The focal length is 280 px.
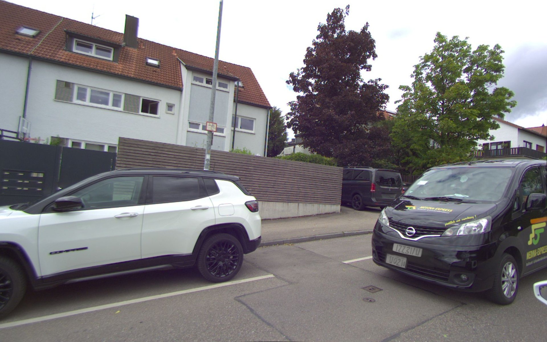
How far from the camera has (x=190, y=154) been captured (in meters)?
8.71

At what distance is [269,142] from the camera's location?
99.3 ft

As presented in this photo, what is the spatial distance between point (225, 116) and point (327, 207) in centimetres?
848

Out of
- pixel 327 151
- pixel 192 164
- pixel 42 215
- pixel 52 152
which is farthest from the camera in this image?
pixel 327 151

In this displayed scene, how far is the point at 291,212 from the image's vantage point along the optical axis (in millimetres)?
10548

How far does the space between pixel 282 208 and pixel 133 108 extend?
1069 centimetres

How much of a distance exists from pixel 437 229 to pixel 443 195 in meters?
0.91

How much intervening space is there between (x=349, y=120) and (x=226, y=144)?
752 centimetres

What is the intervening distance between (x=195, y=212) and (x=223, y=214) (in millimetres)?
421

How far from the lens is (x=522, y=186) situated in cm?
401

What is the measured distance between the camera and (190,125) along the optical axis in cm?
1753

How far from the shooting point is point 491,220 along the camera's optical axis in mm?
3905

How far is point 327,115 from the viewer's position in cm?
1764

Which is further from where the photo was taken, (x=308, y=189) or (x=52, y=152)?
(x=308, y=189)

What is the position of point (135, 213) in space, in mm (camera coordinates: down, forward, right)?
(494, 3621, -1805)

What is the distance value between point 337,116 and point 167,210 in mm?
14698

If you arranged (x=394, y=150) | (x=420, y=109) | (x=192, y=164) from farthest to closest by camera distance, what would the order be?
(x=394, y=150) > (x=420, y=109) > (x=192, y=164)

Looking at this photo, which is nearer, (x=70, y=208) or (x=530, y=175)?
(x=70, y=208)

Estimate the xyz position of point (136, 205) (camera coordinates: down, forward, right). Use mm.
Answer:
(411, 3658, -1814)

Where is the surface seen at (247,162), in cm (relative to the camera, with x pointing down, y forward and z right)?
(-34, 972, -98)

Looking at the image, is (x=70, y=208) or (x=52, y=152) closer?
(x=70, y=208)

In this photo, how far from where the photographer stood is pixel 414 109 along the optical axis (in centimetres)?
1612

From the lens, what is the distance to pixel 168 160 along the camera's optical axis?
844 cm
